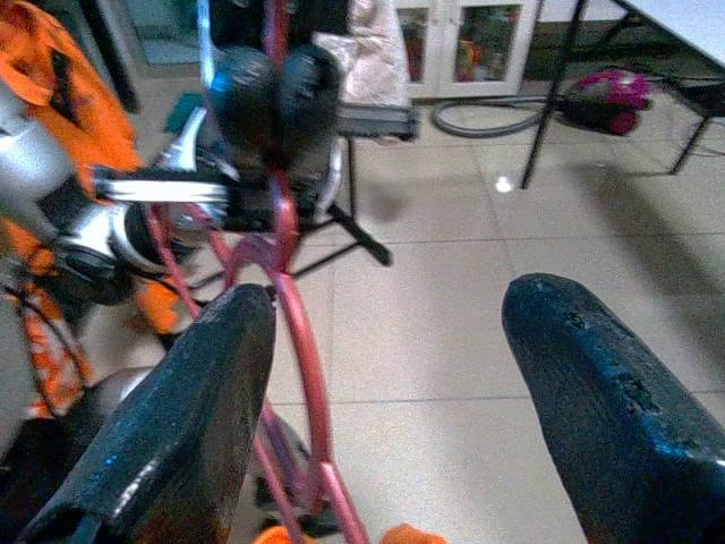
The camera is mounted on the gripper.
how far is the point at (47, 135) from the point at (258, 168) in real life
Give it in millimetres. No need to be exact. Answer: Around 297mm.
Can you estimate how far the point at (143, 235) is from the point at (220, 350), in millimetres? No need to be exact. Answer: Around 295mm.
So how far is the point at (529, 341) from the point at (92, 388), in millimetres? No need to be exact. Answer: Around 466mm.
